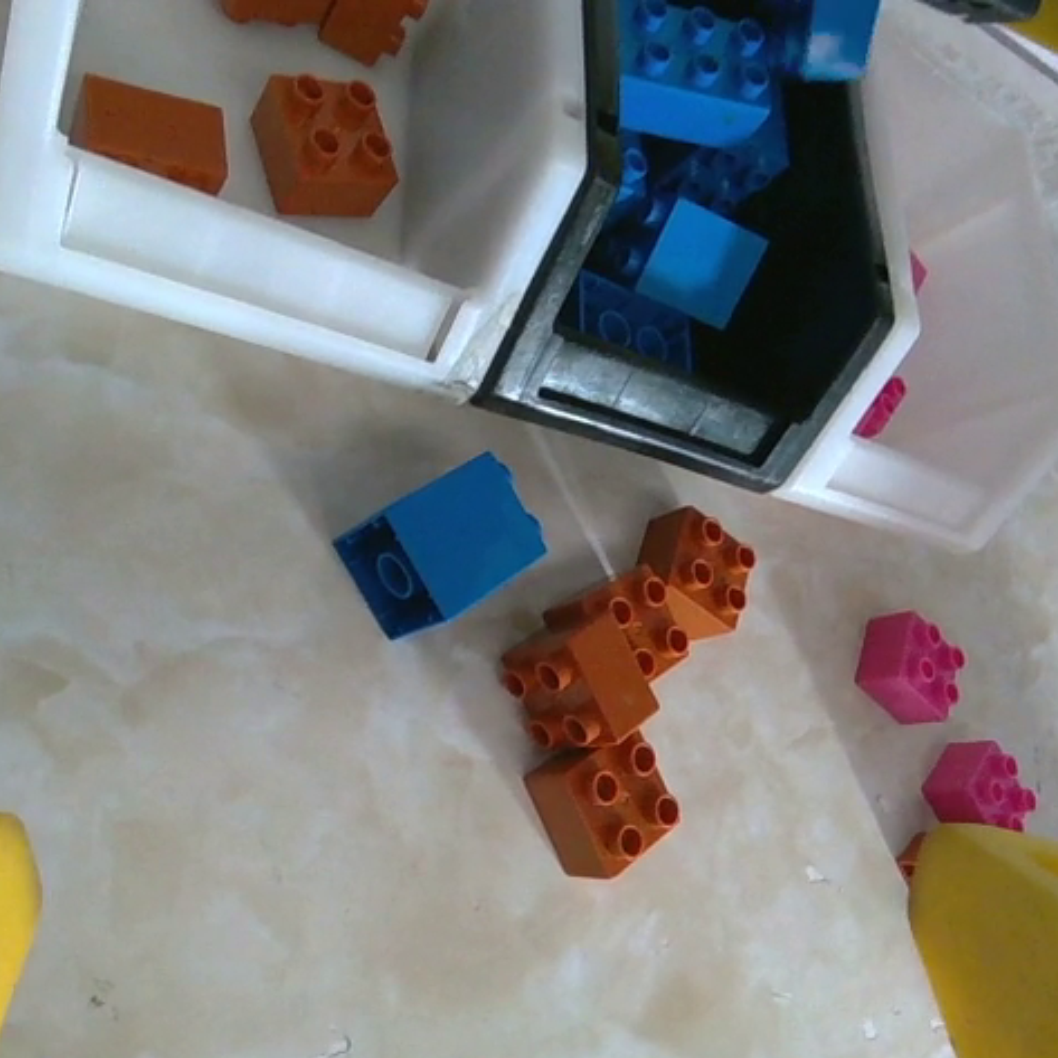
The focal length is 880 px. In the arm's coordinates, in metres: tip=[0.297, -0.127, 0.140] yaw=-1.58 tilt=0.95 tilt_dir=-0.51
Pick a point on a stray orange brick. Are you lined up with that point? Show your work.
Stray orange brick: pixel (325, 146)
Where the gripper would land, going straight down: (153, 855)
Offset right in the image ≈ 0.016 m
Offset up in the image ≈ 0.185 m
Image right, in the arm's axes = (cos(yaw), sin(yaw)) = (cos(-1.58), sin(-1.58)) = (-0.009, -1.000)
Image up, in the arm's axes = (-sin(yaw), cos(yaw)) = (1.000, -0.009)
Move = offset right × image right + offset up × image up = 0.016 × (-0.009, -1.000) + 0.185 × (1.000, -0.009) = (0.185, -0.018) m
Target = tip + move = (0.297, -0.127) + (0.185, -0.018) = (0.482, -0.145) m
Distance to move = √(0.185² + (-0.018)²) = 0.186 m
Lined up (within 0.02 m)? 0.186 ≥ 0.02, so no
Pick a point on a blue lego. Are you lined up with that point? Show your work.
Blue lego: pixel (428, 558)
Where the gripper would land, going straight down: (153, 855)
Offset right in the image ≈ 0.048 m
Offset up in the image ≈ 0.069 m
Image right, in the arm's axes = (cos(yaw), sin(yaw)) = (cos(-1.58), sin(-1.58)) = (-0.009, -1.000)
Image up, in the arm's axes = (-sin(yaw), cos(yaw)) = (1.000, -0.009)
Move = offset right × image right + offset up × image up = 0.048 × (-0.009, -1.000) + 0.069 × (1.000, -0.009) = (0.069, -0.049) m
Target = tip + move = (0.297, -0.127) + (0.069, -0.049) = (0.366, -0.176) m
Distance to move = √(0.069² + (-0.049)²) = 0.085 m
Lined up (within 0.02 m)? 0.085 ≥ 0.02, so no
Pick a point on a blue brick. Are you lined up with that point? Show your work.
Blue brick: pixel (696, 88)
Where the gripper would land, going straight down: (153, 855)
Offset right in the image ≈ 0.109 m
Offset up in the image ≈ 0.215 m
Image right, in the arm's axes = (cos(yaw), sin(yaw)) = (cos(-1.58), sin(-1.58)) = (-0.009, -1.000)
Image up, in the arm's axes = (-sin(yaw), cos(yaw)) = (1.000, -0.009)
Move = offset right × image right + offset up × image up = 0.109 × (-0.009, -1.000) + 0.215 × (1.000, -0.009) = (0.214, -0.111) m
Target = tip + move = (0.297, -0.127) + (0.214, -0.111) = (0.511, -0.238) m
Distance to move = √(0.214² + (-0.111)²) = 0.241 m
Lined up (within 0.02 m)? 0.241 ≥ 0.02, so no
